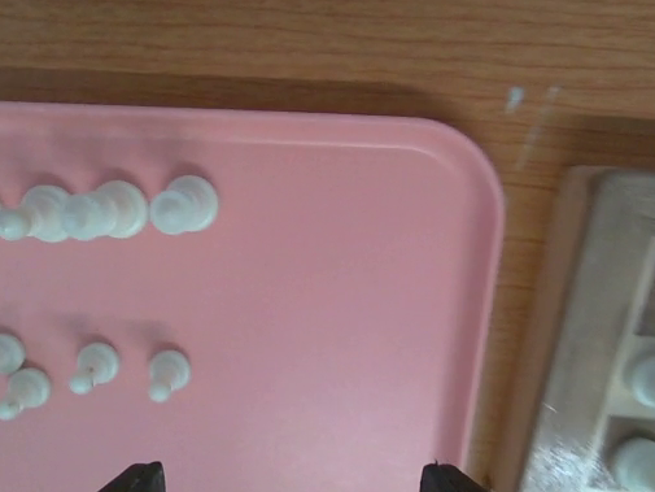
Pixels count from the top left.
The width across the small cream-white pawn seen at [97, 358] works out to 1.8 centimetres.
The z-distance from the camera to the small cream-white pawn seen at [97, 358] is 18.9 centimetres.
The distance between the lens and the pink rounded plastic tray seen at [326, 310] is 18.8 centimetres.
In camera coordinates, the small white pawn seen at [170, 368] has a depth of 18.9 centimetres.
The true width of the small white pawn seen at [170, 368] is 1.4 centimetres.
